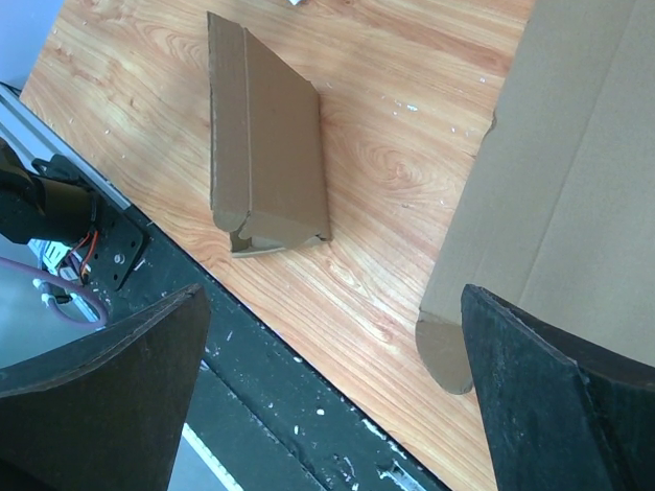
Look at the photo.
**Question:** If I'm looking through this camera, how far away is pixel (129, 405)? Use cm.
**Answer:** 9.4

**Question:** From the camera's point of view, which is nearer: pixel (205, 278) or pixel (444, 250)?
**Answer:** pixel (444, 250)

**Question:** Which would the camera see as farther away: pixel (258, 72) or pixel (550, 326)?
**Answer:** pixel (258, 72)

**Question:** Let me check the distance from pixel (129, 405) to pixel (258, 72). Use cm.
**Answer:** 25.5

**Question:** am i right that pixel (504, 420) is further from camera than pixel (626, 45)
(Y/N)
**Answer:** N.

